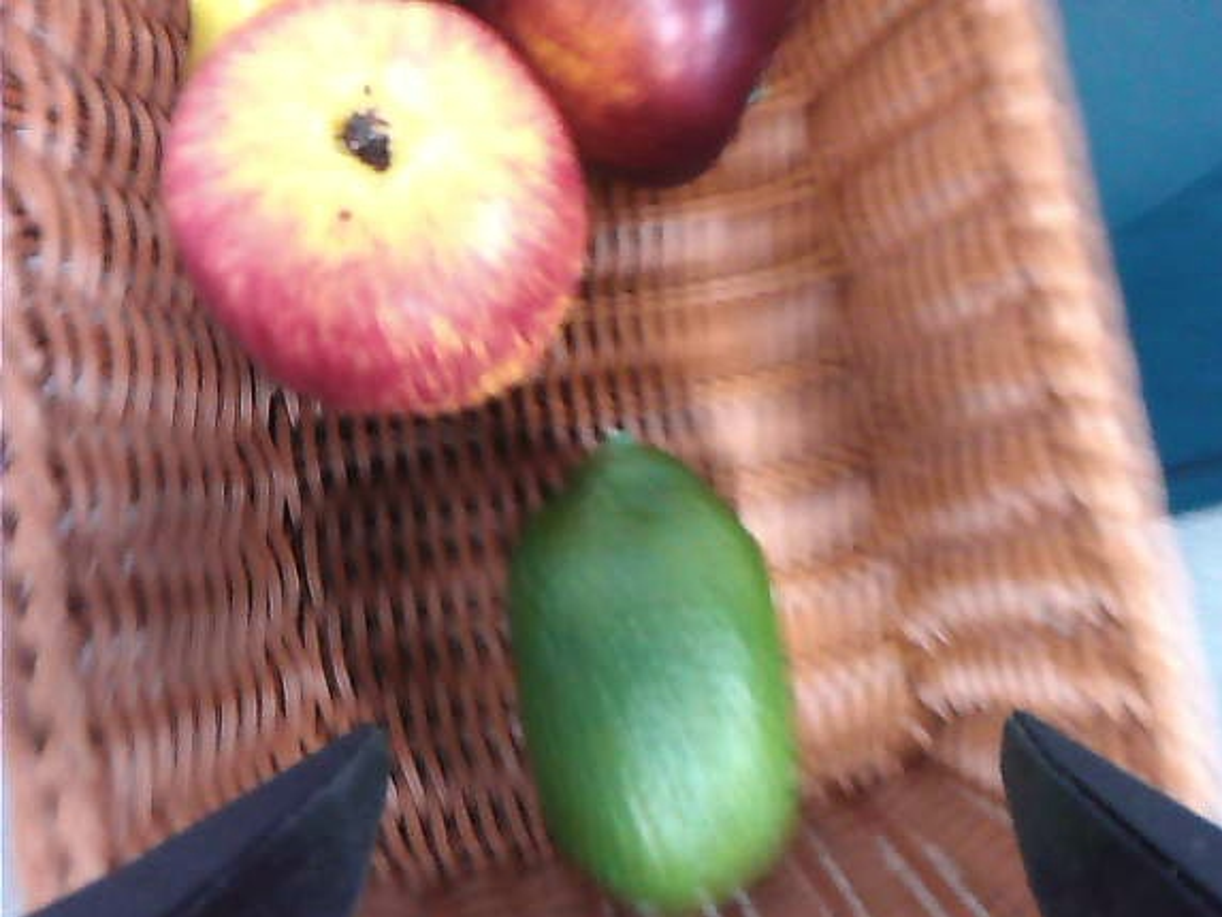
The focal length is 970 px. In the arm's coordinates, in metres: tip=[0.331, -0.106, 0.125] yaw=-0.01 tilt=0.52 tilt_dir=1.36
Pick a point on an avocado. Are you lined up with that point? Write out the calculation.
Avocado: at (651, 679)
Spot straight below the gripper: (679, 724)
Error right in the picture ≈ -0.004 m
Error up in the picture ≈ 0.007 m
Picture right, in the arm's axes = (cos(yaw), sin(yaw)) = (cos(-0.01), sin(-0.01)) = (1.000, -0.010)
Picture up, in the arm's axes = (-sin(yaw), cos(yaw)) = (0.010, 1.000)
Move = error right × picture right + error up × picture up = -0.004 × (1.000, -0.010) + 0.007 × (0.010, 1.000) = (-0.004, 0.007) m
Target = tip + move = (0.331, -0.106) + (-0.004, 0.007) = (0.327, -0.099) m
Distance to move = √((-0.004)² + 0.007²) = 0.008 m
Lined up (within 0.02 m)? 0.008 < 0.02, so yes
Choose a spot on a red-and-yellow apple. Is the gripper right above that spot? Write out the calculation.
Red-and-yellow apple: at (374, 203)
Spot straight below the gripper: (679, 724)
Error right in the picture ≈ -0.048 m
Error up in the picture ≈ 0.082 m
Picture right, in the arm's axes = (cos(yaw), sin(yaw)) = (cos(-0.01), sin(-0.01)) = (1.000, -0.010)
Picture up, in the arm's axes = (-sin(yaw), cos(yaw)) = (0.010, 1.000)
Move = error right × picture right + error up × picture up = -0.048 × (1.000, -0.010) + 0.082 × (0.010, 1.000) = (-0.047, 0.082) m
Target = tip + move = (0.331, -0.106) + (-0.047, 0.082) = (0.284, -0.024) m
Distance to move = √((-0.047)² + 0.082²) = 0.095 m
Lined up (within 0.02 m)? 0.095 ≥ 0.02, so no
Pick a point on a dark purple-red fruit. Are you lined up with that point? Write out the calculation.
Dark purple-red fruit: at (642, 73)
Spot straight below the gripper: (679, 724)
Error right in the picture ≈ -0.005 m
Error up in the picture ≈ 0.117 m
Picture right, in the arm's axes = (cos(yaw), sin(yaw)) = (cos(-0.01), sin(-0.01)) = (1.000, -0.010)
Picture up, in the arm's axes = (-sin(yaw), cos(yaw)) = (0.010, 1.000)
Move = error right × picture right + error up × picture up = -0.005 × (1.000, -0.010) + 0.117 × (0.010, 1.000) = (-0.004, 0.117) m
Target = tip + move = (0.331, -0.106) + (-0.004, 0.117) = (0.327, 0.011) m
Distance to move = √((-0.004)² + 0.117²) = 0.117 m
Lined up (within 0.02 m)? 0.117 ≥ 0.02, so no
